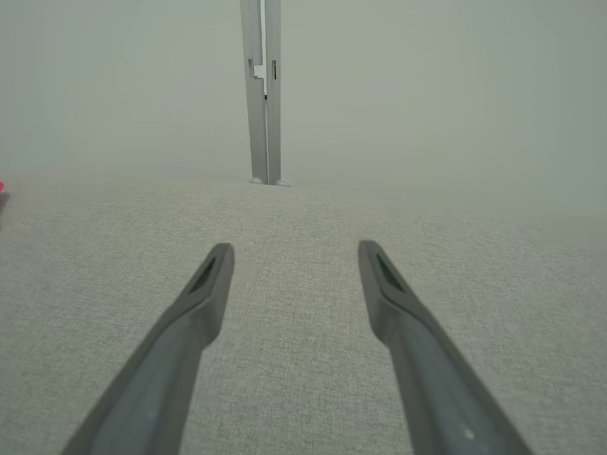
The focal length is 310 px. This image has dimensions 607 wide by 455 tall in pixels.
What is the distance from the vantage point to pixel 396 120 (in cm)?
64.5

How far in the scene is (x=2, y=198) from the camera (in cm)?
38.1

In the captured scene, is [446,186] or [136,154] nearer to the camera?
[446,186]

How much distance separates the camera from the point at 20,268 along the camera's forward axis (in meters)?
0.265

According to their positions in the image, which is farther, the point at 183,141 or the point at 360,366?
the point at 183,141

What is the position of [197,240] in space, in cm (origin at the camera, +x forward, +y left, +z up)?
(30.6, 10.5, -1.3)

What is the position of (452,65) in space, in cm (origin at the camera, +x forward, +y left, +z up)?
(58.0, -27.1, 29.6)

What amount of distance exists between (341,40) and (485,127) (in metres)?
0.326

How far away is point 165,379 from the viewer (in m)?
0.061

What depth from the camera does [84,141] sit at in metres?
0.805

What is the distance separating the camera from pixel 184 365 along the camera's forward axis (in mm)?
67

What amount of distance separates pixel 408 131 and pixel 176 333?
668 millimetres

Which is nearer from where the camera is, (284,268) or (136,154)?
(284,268)

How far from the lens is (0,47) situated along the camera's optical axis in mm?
703

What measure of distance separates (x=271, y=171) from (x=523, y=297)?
588 millimetres

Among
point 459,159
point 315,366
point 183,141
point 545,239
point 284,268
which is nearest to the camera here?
point 315,366

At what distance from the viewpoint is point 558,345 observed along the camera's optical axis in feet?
0.746

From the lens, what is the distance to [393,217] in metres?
0.369

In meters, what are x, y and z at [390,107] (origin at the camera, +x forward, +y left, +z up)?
(0.634, -0.173, 0.239)

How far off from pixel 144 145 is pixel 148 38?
251mm

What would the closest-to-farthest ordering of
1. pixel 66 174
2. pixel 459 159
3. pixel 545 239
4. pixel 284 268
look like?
pixel 284 268 < pixel 545 239 < pixel 66 174 < pixel 459 159

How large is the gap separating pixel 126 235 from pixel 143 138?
56.4 centimetres

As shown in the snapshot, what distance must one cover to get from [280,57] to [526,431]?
0.659 meters
